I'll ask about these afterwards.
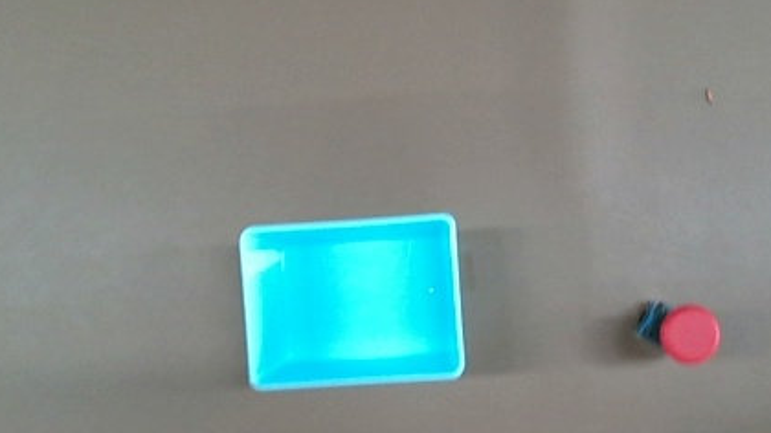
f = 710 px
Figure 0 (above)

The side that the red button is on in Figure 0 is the right.
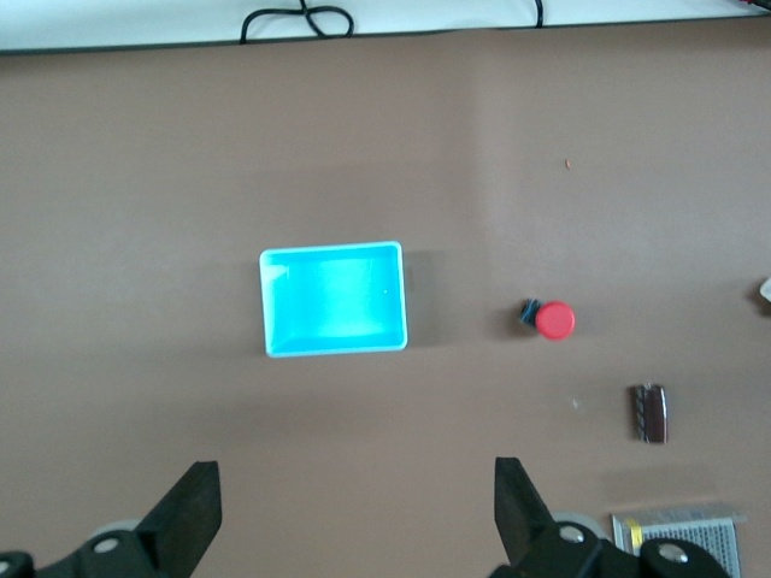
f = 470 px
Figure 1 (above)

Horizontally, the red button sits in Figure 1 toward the right.
